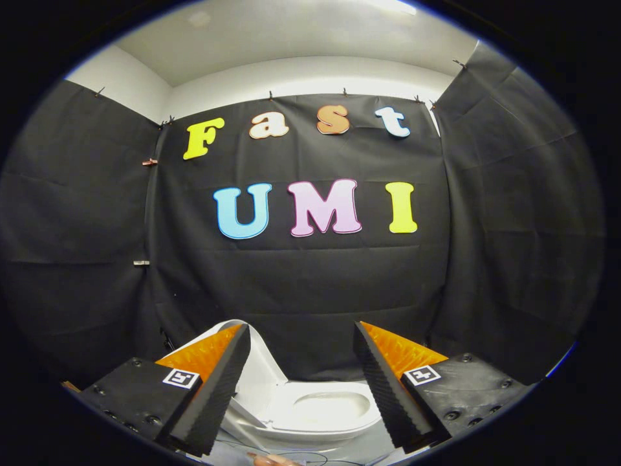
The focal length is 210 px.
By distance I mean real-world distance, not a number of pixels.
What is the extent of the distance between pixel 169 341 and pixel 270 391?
0.839 meters

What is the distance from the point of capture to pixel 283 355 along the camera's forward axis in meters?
0.949

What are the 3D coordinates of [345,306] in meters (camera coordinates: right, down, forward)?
(0.172, 0.409, 0.970)

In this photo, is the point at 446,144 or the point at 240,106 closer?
the point at 446,144

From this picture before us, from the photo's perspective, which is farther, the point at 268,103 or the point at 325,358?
the point at 268,103

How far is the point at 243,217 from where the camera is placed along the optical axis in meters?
1.037

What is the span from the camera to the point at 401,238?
1022mm

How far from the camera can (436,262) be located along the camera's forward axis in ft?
3.308

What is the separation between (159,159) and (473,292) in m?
2.157

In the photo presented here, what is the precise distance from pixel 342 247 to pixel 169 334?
1173 mm

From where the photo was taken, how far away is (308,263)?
0.995 metres

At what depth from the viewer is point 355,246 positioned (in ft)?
3.316

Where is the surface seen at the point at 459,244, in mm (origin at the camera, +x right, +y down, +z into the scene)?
(819, 65, 956)

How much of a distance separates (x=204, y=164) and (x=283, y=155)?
0.489m

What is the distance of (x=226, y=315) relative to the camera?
96.6cm

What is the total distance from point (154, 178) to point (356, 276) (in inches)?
56.07

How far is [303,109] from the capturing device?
1.186 metres

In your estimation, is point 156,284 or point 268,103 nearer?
point 156,284

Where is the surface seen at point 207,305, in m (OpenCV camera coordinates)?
(-0.547, 0.443, 0.978)

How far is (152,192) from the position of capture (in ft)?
3.512

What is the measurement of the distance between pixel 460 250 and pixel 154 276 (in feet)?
5.685
